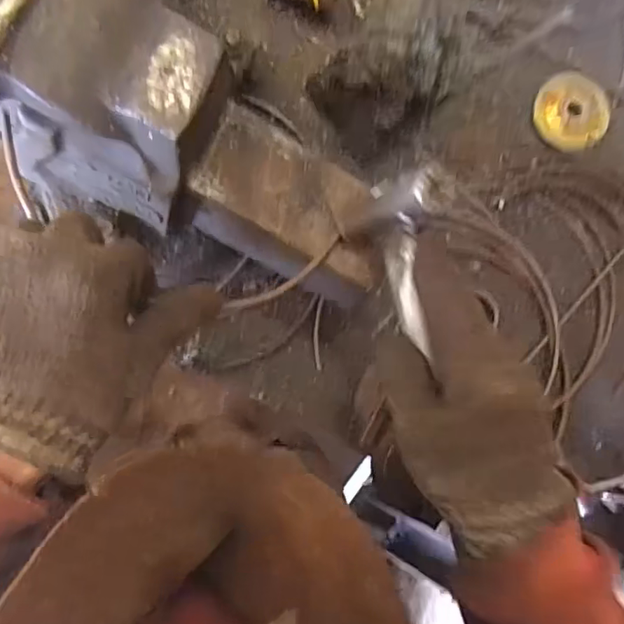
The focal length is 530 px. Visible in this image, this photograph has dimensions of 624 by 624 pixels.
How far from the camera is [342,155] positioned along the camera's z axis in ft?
1.704

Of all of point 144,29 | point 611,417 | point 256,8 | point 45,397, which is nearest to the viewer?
point 45,397

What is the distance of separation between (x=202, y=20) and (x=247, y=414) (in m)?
0.345

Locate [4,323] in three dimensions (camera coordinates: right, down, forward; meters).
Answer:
(-0.148, 0.006, 0.240)

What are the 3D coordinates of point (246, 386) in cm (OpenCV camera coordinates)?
(-6.0, 6.8, 46.7)

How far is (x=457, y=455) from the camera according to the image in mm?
292

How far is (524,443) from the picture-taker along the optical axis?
0.945 ft

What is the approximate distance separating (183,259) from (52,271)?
0.587ft

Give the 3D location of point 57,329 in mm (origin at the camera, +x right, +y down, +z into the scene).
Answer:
(-119, 8, 236)

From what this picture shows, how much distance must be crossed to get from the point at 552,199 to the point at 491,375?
0.334m

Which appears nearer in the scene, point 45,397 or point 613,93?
point 45,397

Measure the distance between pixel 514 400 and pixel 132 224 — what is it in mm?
292

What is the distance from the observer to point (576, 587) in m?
0.290

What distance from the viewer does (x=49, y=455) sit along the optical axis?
0.233 metres

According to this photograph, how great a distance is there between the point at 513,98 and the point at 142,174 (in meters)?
0.391

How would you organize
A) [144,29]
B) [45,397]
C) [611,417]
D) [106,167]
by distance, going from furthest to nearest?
[611,417] > [106,167] > [144,29] > [45,397]

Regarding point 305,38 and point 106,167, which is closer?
point 106,167

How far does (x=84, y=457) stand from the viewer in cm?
24.8

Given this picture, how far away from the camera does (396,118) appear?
0.470 m

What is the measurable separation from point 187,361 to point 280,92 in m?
0.257

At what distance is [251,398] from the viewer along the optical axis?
468 mm

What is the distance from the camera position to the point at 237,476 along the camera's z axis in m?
0.288
